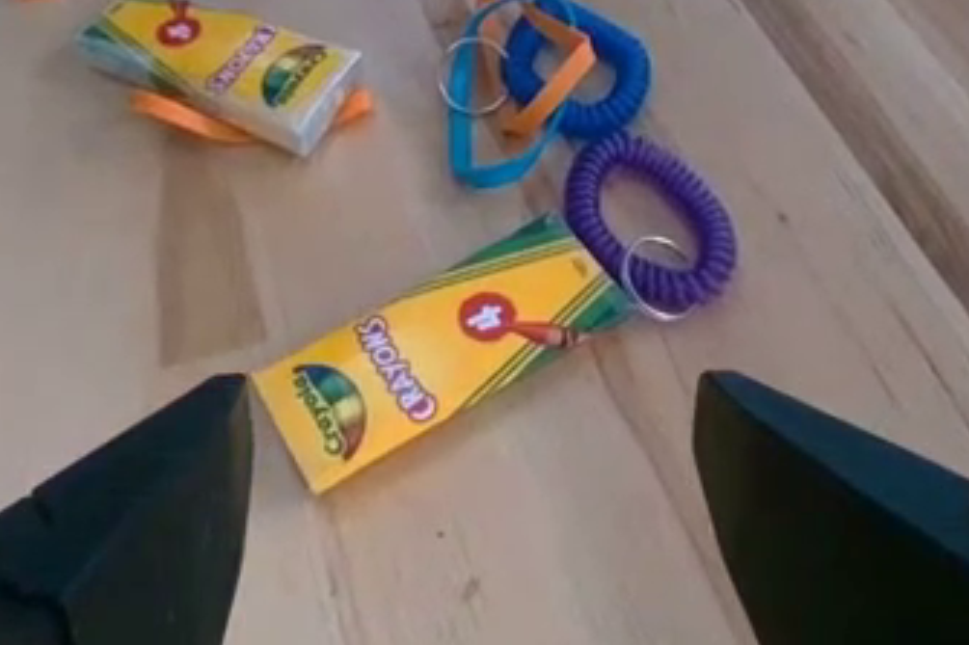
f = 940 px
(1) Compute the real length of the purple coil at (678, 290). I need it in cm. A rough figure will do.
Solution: Approximately 6 cm
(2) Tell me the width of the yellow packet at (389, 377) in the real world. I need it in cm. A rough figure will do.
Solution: Approximately 3 cm
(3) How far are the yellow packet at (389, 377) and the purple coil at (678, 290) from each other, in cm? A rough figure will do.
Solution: Approximately 8 cm
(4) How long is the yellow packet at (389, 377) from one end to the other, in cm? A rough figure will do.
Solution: Approximately 9 cm
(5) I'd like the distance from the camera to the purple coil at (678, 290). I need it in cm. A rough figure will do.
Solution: Approximately 26 cm
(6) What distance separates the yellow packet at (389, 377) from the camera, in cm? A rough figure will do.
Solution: Approximately 24 cm
